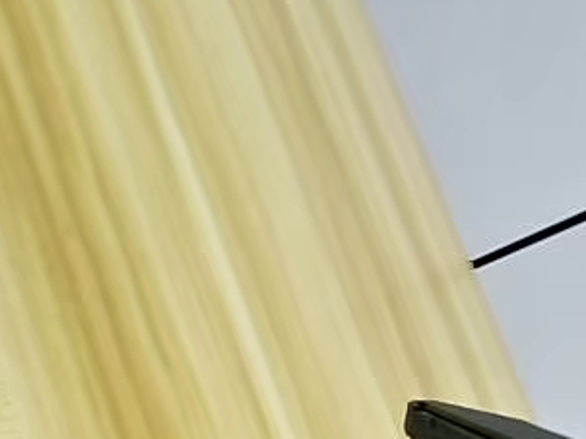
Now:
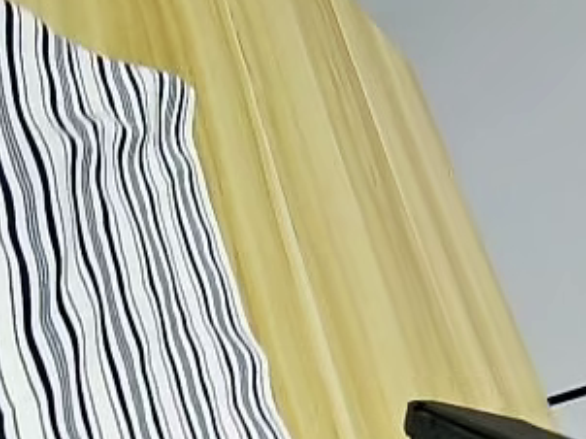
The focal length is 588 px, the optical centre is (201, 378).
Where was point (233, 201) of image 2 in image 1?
[88, 75]
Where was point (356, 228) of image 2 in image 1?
[259, 95]
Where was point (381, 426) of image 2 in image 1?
[299, 340]
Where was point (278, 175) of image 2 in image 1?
[151, 34]
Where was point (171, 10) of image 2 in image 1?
out of view
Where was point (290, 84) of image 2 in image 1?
out of view
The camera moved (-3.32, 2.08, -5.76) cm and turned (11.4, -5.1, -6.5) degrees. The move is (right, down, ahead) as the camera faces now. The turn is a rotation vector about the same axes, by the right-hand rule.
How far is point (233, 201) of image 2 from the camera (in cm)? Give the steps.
Match in image 1: (88, 75)
Lens distortion: small
With the camera's turn undone = (88, 75) rotated by (-11.4, 5.1, 6.5) degrees = (174, 206)
Shift in x = 174 - 233 = -59 px
Pixels from centre = 174 - 201 = -27 px
Depth = (focal length × move right - pixels from centre × move ahead) / shift = (588 × (-3.32) - (-27) × (-5.76)) / (-59) = (-1952.16 - 155.52) / (-59) = -2107.68 / (-59) = 35.7 cm
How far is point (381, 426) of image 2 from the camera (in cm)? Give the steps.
Match in image 1: (299, 340)
Lens distortion: small
With the camera's turn undone = (299, 340) rotated by (-11.4, 5.1, 6.5) degrees = (352, 473)
Shift in y = 473 - 426 = 47 px
Pixels from centre = 473 - 378 = 95 px
Depth = (focal length × move down - pixels from centre × move ahead) / shift = (588 × 2.08 - 95 × (-5.76)) / 47 = (1223.04 - (-547.2)) / 47 = 1770.24 / 47 = 37.7 cm
